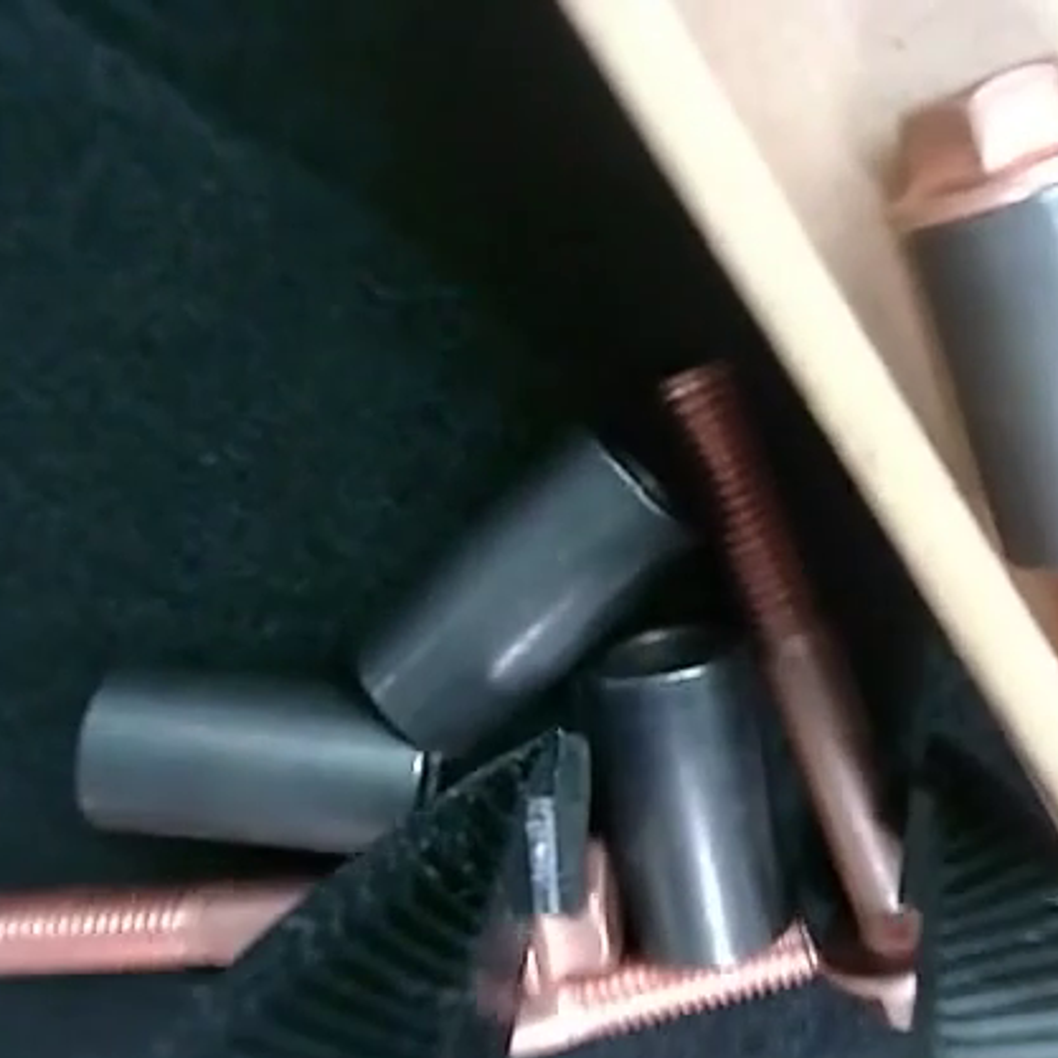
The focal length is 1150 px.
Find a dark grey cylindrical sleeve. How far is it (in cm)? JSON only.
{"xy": [683, 790], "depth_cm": 12.8}
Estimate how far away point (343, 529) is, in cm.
13.4
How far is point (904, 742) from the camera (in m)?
0.141
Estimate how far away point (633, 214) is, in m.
0.126
